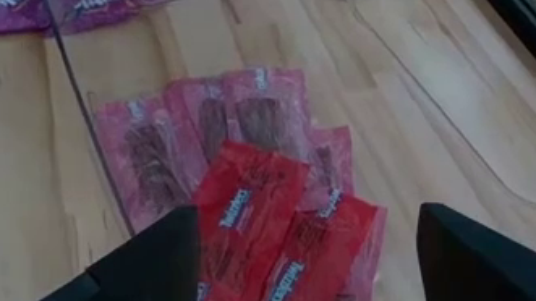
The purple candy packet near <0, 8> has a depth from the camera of fifteen inches.
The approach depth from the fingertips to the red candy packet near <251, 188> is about seven inches.
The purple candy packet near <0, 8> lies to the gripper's left.
